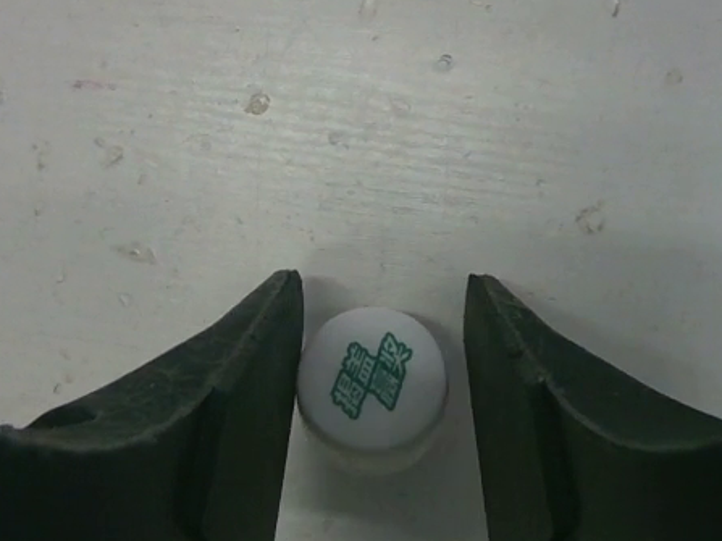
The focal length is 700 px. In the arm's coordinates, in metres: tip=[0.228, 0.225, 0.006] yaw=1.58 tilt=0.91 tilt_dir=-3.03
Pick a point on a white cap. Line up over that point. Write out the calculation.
White cap: pixel (370, 372)
Spot straight below the gripper: (386, 284)
Offset right in the image ≈ 0.001 m
Offset up in the image ≈ -0.014 m
Image right, in the arm's axes = (cos(yaw), sin(yaw)) = (cos(1.58), sin(1.58)) = (-0.009, 1.000)
Image up, in the arm's axes = (-sin(yaw), cos(yaw)) = (-1.000, -0.009)
Move = offset right × image right + offset up × image up = 0.001 × (-0.009, 1.000) + (-0.014) × (-1.000, -0.009) = (0.014, 0.001) m
New position = tip + move = (0.228, 0.225) + (0.014, 0.001) = (0.242, 0.226) m
Length of the move = √(0.014² + 0.001²) = 0.014 m
Lined up before the move (within 0.02 m)? 0.014 < 0.02, so yes
